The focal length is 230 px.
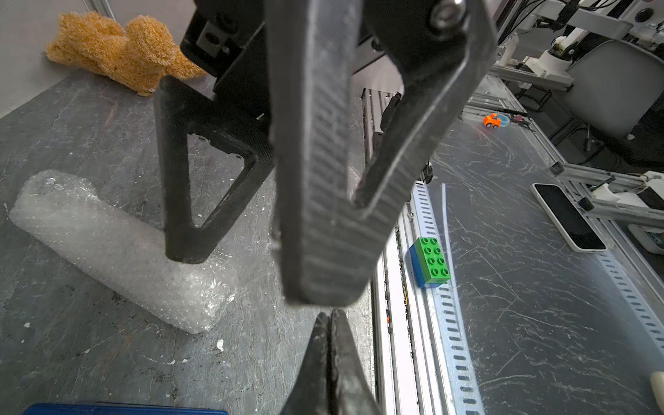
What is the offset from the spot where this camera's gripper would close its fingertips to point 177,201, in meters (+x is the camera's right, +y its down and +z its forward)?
(-0.068, -0.049, 0.008)

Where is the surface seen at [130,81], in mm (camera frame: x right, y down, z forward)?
(-435, -240, 504)

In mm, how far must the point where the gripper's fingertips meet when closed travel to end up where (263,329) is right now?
251

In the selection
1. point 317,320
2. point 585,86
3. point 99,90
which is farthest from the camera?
point 585,86

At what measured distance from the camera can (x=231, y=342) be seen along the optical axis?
290 mm

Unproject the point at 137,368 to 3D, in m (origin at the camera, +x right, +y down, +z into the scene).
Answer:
(-0.218, 0.179, 0.262)

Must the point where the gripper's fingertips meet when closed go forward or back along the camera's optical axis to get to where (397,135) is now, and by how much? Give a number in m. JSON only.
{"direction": "back", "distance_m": 0.034}

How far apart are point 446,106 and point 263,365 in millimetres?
325

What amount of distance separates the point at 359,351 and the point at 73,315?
355mm

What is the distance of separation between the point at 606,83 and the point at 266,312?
150.8 centimetres

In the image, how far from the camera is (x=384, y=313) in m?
0.339

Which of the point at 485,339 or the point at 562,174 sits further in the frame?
the point at 562,174

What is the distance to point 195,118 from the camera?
4.48 inches

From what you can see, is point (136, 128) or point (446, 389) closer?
point (446, 389)

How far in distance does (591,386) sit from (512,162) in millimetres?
470

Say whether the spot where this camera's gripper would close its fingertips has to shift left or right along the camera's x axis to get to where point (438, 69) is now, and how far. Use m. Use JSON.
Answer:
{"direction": "right", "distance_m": 0.030}

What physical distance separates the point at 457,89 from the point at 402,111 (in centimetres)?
1.5

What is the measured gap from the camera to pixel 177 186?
4.10 inches

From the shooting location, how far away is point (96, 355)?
263 mm

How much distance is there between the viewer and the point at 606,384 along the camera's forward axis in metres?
0.325

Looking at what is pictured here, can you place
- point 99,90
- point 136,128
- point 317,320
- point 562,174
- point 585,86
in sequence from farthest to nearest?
point 585,86
point 562,174
point 99,90
point 136,128
point 317,320

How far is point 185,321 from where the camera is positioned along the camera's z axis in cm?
25.5

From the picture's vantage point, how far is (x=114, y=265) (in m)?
0.267

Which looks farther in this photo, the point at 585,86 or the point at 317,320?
the point at 585,86

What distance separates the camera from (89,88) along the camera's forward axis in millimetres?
535

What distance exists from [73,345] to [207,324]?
0.495ft

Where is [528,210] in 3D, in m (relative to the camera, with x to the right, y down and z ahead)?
(0.441, 0.024, 0.517)
